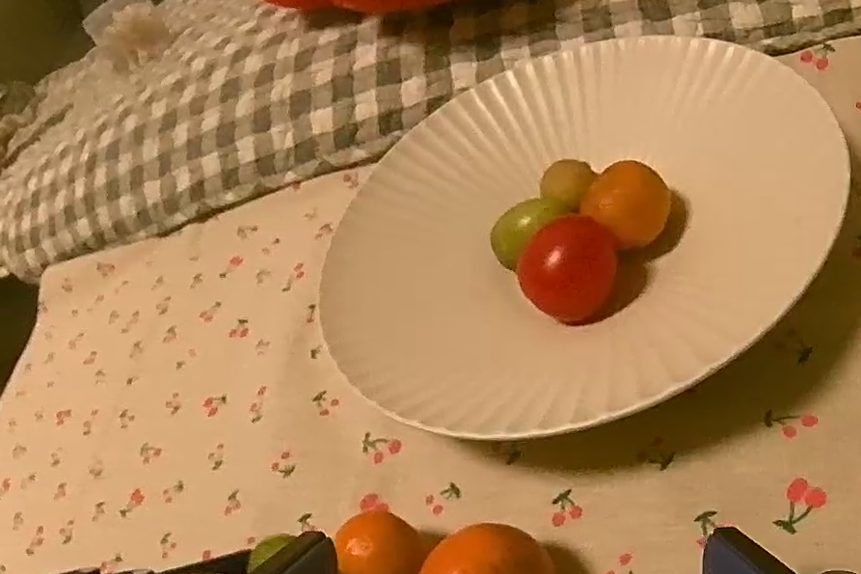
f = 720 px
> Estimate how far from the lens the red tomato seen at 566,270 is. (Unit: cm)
Close to 25.7 cm.
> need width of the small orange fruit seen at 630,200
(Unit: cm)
3.2 cm, roughly.
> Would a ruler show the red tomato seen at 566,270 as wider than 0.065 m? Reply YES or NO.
NO
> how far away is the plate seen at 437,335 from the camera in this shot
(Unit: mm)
Close to 281 mm.
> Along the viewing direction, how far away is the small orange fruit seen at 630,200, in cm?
26.6 cm, roughly.
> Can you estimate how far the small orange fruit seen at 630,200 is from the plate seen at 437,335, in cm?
9.1 cm
